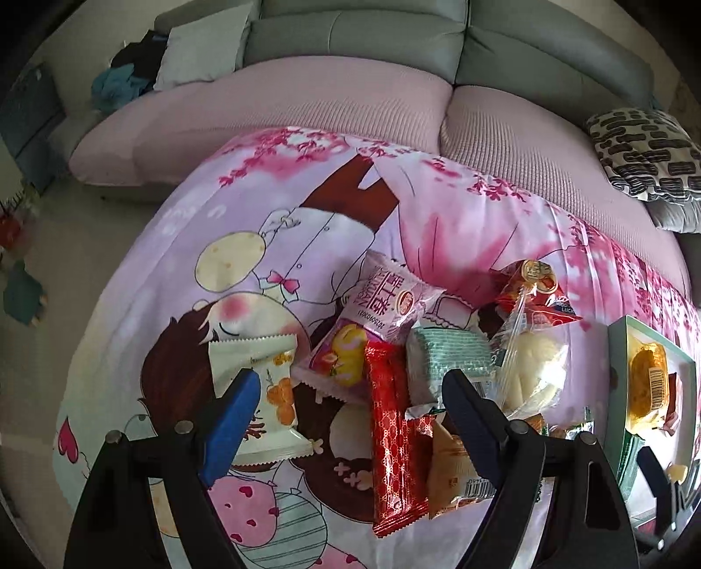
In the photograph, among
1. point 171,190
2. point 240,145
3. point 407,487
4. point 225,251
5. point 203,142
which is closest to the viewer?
point 407,487

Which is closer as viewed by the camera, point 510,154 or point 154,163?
point 510,154

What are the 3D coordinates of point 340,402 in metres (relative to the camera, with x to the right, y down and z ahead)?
(-0.006, 0.071, 0.179)

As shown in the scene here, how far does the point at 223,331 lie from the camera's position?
0.623 feet

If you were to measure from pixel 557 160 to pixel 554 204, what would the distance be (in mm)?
143

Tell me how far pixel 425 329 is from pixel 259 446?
131 millimetres

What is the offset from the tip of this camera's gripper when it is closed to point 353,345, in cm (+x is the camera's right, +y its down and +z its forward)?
(0.3, -0.8, 3.4)

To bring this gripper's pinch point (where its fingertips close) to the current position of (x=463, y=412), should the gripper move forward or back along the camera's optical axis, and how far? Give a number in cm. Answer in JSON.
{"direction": "back", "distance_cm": 4.0}

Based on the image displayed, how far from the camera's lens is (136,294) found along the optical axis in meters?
0.203

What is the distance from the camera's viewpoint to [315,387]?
0.174m

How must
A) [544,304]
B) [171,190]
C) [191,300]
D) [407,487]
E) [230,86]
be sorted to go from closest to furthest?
[407,487]
[544,304]
[191,300]
[230,86]
[171,190]

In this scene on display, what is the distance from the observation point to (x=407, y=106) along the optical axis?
0.407 m

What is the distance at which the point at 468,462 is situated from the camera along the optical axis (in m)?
0.123

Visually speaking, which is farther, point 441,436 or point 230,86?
point 230,86

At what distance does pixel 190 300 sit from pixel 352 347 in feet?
0.471

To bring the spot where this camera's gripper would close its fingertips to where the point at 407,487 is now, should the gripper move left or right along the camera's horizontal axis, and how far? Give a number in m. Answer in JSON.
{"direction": "right", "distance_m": 0.035}

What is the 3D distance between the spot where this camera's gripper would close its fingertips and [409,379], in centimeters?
4.8

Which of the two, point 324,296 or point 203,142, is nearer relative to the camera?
point 324,296

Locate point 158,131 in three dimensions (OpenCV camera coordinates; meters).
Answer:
(-0.490, -0.436, 0.456)

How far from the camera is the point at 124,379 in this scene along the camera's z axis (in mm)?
165

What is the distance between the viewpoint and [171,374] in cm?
17.2

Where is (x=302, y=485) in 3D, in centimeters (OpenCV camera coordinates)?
(-3.2, 12.6, 15.1)

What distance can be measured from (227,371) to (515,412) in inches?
7.64

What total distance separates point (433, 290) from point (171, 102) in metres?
0.911

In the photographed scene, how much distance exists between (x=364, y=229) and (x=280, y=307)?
0.327ft

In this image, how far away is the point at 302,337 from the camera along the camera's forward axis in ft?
0.639

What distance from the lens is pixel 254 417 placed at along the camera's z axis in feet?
0.504
